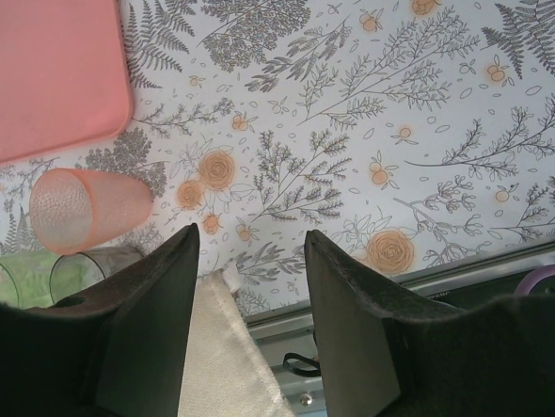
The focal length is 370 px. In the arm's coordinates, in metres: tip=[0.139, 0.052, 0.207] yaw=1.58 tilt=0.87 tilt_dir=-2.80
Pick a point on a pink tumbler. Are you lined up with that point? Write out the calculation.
Pink tumbler: pixel (81, 207)
Going straight down, the gripper lands at: (336, 199)
Offset right in the image ≈ -0.195 m
Offset up in the image ≈ -0.005 m
Image right, in the arm's axes = (cos(yaw), sin(yaw)) = (cos(1.58), sin(1.58)) = (-0.009, 1.000)
Image up, in the arm's axes = (-sin(yaw), cos(yaw)) = (-1.000, -0.009)
Move = offset right * image right + offset up * image up = -0.195 * (-0.009, 1.000) + (-0.005) * (-1.000, -0.009) = (0.007, -0.195) m
Target = tip + move = (0.139, 0.052) + (0.007, -0.195) = (0.146, -0.143) m
Length of the move = sqrt(0.007^2 + (-0.195)^2) = 0.195 m
Lined up (within 0.02 m)? 0.195 >= 0.02, so no
